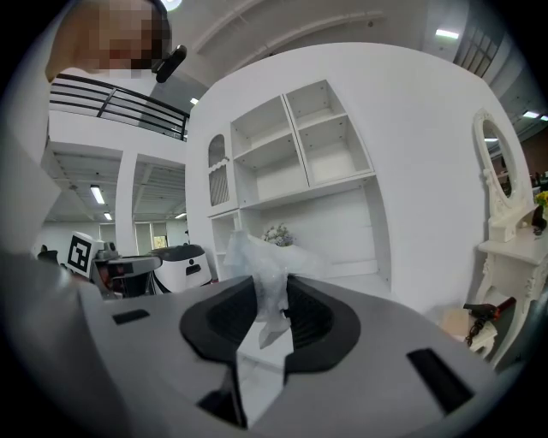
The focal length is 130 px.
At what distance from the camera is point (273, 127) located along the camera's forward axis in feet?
2.986

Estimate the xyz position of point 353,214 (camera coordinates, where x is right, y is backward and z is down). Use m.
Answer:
(0.474, -0.689, -0.005)

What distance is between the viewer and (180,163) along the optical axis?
183.8cm

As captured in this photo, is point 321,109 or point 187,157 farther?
point 187,157

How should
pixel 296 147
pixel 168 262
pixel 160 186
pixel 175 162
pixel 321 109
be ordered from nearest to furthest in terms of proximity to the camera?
pixel 296 147
pixel 321 109
pixel 168 262
pixel 175 162
pixel 160 186

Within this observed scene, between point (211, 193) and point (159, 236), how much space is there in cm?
737.1

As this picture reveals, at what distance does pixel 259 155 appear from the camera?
774 millimetres

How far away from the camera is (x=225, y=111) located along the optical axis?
1286 mm

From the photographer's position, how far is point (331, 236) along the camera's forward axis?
74.6 centimetres

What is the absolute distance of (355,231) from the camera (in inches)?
26.79

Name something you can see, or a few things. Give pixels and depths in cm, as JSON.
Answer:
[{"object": "crumpled white tissue", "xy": [267, 273], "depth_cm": 9.6}]

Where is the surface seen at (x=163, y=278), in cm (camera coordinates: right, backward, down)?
(-96.4, -86.5, 55.9)

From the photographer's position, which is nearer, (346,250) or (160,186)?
(346,250)

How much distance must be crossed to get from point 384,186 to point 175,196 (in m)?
4.940

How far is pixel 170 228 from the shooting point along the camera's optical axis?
5.988 meters

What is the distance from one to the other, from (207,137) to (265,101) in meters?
0.547

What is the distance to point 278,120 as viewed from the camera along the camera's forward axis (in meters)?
0.842

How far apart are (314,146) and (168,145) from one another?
2305 mm
